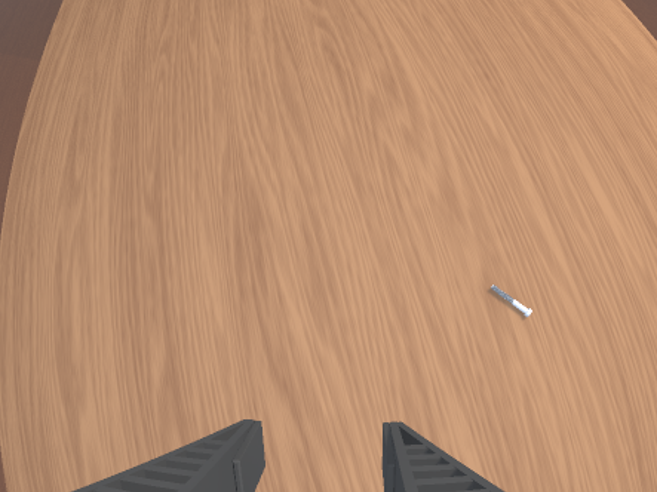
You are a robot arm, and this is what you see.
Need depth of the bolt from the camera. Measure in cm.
22.1
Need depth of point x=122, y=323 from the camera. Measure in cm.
21.6
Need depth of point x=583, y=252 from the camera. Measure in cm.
23.6
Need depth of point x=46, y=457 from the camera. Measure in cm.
18.4
